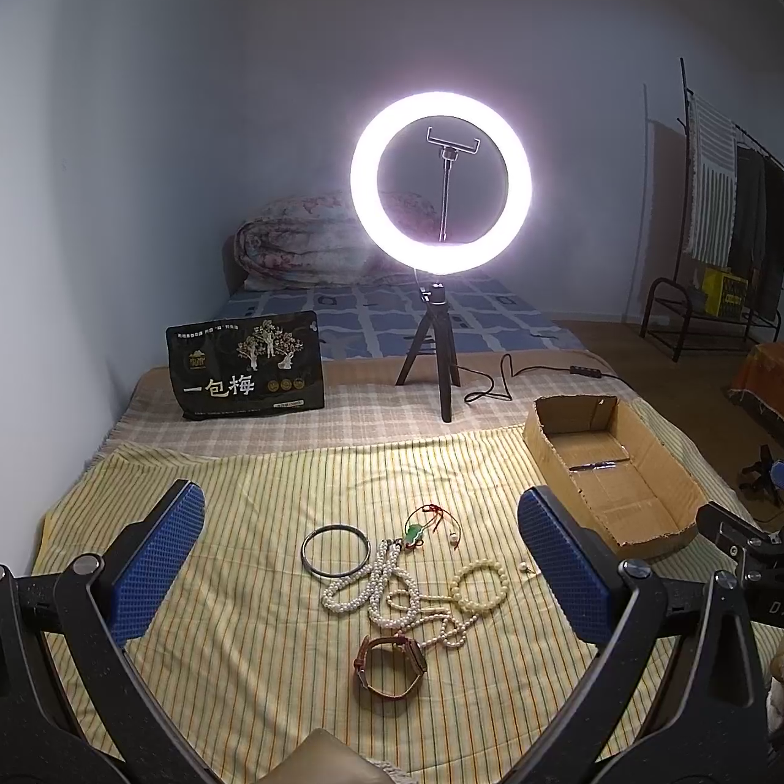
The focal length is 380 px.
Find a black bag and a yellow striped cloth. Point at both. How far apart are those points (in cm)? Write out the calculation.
Black bag: pixel (245, 365), depth ≈ 55.1 cm
Yellow striped cloth: pixel (241, 656), depth ≈ 24.7 cm
Gap across the image ≈ 26.6 cm
Depth gap = 55.1 - 24.7 = 30.4 cm
Total distance = √(gap across the image² + depth gap²) = √(26.6² + 30.4²) = 40.4 cm
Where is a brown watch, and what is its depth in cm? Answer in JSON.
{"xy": [411, 650], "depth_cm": 24.2}
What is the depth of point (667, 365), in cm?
142.0
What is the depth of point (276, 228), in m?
1.151
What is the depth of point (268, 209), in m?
1.146
